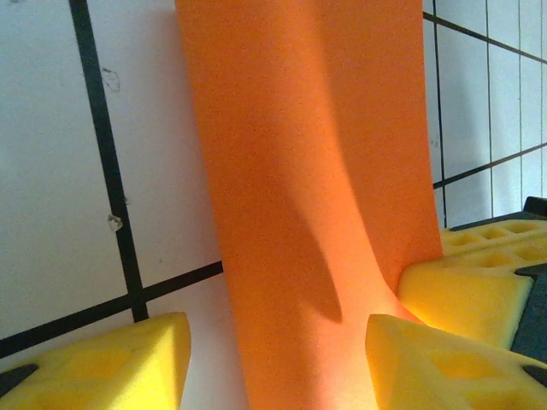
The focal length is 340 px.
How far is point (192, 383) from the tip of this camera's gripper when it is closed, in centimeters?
3.2

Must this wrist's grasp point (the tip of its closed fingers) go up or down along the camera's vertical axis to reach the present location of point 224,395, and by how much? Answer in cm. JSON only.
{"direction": "down", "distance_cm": 2.7}

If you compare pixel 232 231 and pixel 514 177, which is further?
pixel 514 177

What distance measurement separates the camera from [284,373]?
0.310 ft

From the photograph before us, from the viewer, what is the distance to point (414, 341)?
0.241ft

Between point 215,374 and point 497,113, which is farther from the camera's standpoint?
point 497,113

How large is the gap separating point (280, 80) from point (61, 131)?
0.174 ft

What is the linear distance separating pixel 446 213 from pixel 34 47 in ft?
0.75

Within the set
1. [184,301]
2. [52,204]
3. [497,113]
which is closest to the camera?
[52,204]

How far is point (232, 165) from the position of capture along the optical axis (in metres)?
0.08

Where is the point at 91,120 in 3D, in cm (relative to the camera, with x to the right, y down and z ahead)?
(-4.3, -2.1, 8.0)

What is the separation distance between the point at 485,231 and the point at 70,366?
149 millimetres

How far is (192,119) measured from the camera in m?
0.10

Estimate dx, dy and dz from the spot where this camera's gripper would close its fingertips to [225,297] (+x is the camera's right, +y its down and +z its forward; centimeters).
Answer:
(-1.6, -0.5, 1.4)

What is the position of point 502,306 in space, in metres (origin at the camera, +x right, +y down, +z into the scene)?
(0.072, 0.031, 0.104)

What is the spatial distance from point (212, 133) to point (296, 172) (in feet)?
0.07

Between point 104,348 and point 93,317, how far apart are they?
0.01 meters

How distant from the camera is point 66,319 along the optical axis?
0.08m

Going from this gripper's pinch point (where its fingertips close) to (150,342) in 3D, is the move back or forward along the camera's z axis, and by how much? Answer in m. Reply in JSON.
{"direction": "back", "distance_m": 0.021}

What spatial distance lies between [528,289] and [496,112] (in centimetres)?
24.4

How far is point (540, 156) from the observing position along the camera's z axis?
40.9 cm

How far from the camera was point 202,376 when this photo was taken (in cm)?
10.3

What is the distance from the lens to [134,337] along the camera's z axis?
2.97 inches

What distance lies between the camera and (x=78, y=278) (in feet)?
0.26

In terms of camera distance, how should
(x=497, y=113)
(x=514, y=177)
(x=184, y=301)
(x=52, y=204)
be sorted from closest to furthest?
1. (x=52, y=204)
2. (x=184, y=301)
3. (x=497, y=113)
4. (x=514, y=177)

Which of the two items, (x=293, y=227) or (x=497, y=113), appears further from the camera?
(x=497, y=113)

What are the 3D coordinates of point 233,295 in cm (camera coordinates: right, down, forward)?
(-1.0, 2.4, 9.0)
